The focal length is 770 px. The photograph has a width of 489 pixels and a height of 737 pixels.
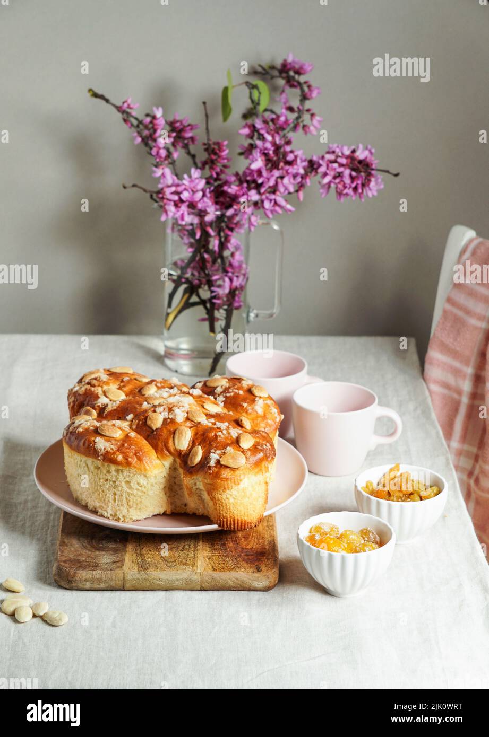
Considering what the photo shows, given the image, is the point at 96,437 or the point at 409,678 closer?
the point at 409,678

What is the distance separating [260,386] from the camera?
3.40 ft

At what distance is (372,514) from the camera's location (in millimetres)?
892

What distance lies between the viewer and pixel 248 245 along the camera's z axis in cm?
137

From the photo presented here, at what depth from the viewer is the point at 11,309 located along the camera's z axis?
5.61 ft

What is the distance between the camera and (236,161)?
1.59 metres

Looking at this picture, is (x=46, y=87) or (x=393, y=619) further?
(x=46, y=87)

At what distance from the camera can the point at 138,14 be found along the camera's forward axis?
1.51 metres

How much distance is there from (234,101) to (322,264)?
0.38 m

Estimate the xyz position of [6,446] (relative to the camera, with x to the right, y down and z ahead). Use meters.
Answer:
(-0.35, 0.11, 1.13)

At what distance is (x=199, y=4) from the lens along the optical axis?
4.93ft

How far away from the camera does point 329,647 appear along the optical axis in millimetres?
736

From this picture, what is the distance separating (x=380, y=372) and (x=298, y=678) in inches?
31.9

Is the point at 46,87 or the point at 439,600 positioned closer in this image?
the point at 439,600

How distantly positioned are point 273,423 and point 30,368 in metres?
0.61

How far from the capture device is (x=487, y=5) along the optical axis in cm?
151

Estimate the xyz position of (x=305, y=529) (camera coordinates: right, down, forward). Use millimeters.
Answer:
(64, 172, 820)

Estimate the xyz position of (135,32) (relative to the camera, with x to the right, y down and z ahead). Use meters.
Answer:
(-0.21, -0.66, 1.52)

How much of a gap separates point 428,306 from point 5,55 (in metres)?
1.02

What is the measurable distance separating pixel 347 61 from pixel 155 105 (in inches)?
15.5

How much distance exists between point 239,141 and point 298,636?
1103 mm
